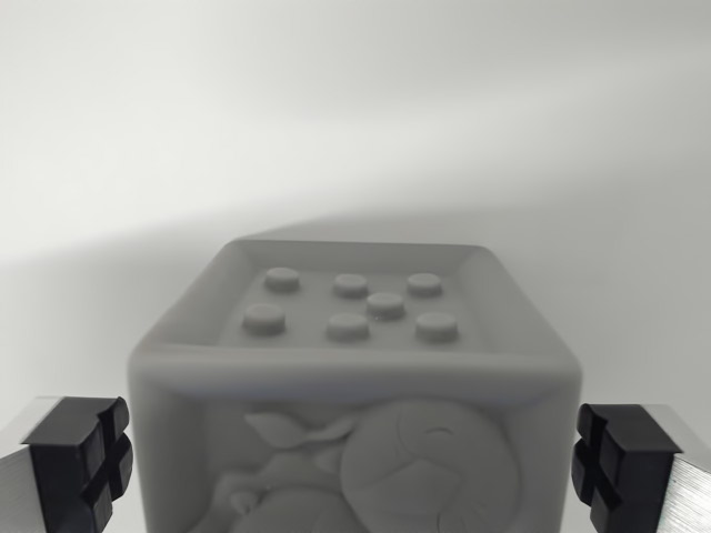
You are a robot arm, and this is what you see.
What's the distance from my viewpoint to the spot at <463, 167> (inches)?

4.4in

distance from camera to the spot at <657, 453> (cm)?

8.8cm

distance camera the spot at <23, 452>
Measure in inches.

3.4in

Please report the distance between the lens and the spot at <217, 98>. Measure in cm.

10.8cm

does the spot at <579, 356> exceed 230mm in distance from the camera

no

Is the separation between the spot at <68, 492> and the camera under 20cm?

yes

